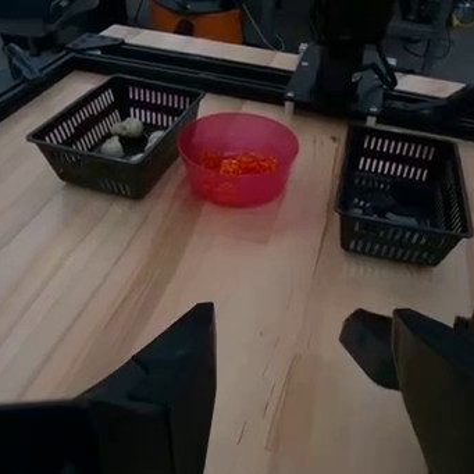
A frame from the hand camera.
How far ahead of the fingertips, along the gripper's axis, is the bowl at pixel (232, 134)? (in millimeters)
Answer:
About 423 millimeters.
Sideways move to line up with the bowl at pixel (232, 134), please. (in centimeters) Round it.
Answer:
8 centimeters to the left.
